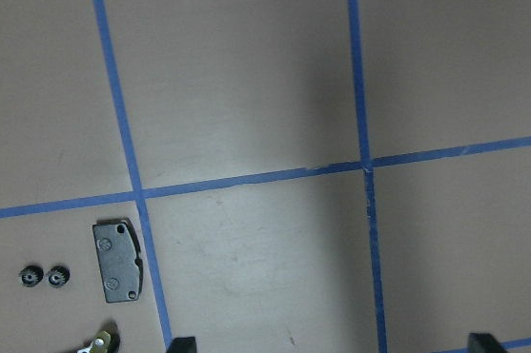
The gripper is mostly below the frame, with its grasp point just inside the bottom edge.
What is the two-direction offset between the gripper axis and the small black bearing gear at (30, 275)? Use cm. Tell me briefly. The gripper should go 29.7 cm left and 7.3 cm down.
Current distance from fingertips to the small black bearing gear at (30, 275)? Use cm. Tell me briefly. Looks like 43.1 cm.
